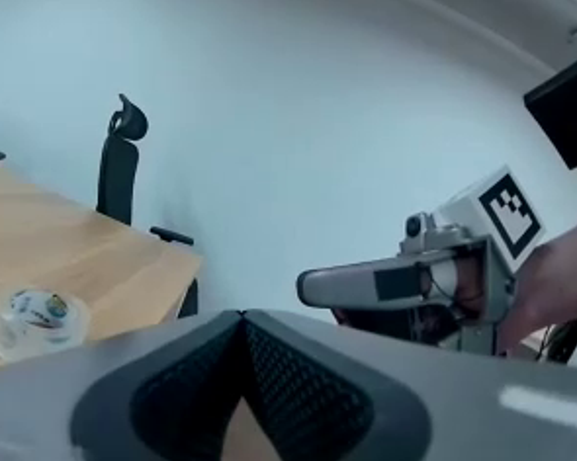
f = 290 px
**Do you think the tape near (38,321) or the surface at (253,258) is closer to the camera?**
tape near (38,321)

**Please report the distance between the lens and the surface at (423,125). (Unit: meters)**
1.72

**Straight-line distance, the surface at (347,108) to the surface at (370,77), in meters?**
0.26

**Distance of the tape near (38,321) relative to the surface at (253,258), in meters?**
1.46

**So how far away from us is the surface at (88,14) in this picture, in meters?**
1.28

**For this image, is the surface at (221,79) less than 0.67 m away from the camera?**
no

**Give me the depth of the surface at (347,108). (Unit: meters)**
1.63

